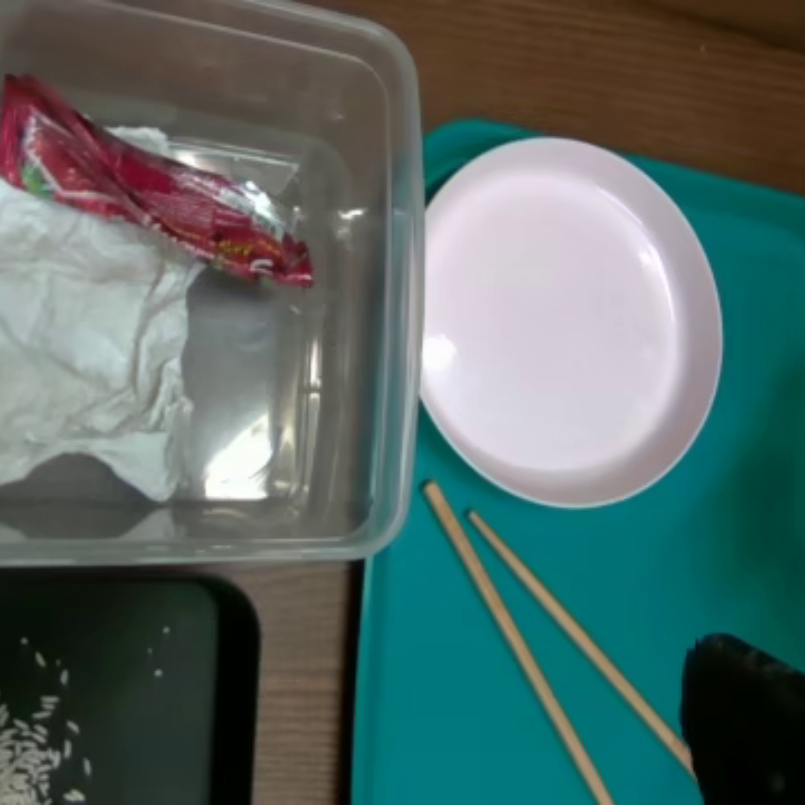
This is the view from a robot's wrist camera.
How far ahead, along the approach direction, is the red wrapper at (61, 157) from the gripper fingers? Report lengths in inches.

8.8 inches

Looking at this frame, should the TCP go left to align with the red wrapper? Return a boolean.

true

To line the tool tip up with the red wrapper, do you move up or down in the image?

up

